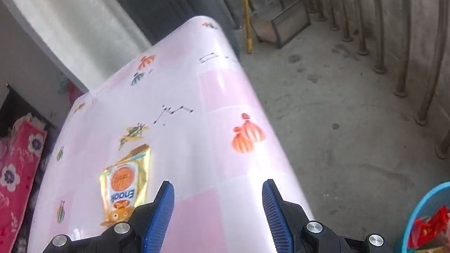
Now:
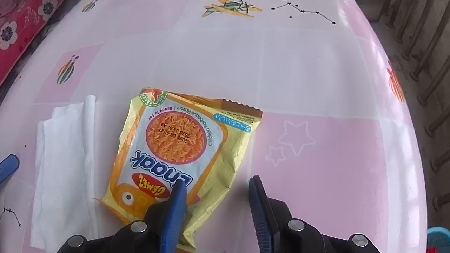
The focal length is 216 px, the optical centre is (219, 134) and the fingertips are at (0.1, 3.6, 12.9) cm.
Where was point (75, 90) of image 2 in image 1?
[69, 225]
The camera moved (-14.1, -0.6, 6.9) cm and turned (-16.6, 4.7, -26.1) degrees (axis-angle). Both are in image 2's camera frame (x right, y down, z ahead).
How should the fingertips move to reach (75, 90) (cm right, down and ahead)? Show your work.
Match in image 1: (69, 225)
Lens distortion: too large to triangulate
Depth by eye ≈ 19.4 cm
Right of the camera ≈ -15.6 cm
Down from the camera ≈ -4.8 cm
Offset = (right, down, depth) − fingertips = (-15.6, -4.8, 19.4) − (0.1, 3.6, 12.9) = (-15.7, -8.4, 6.5) cm
If I closed now, would that point be between the fingertips? no
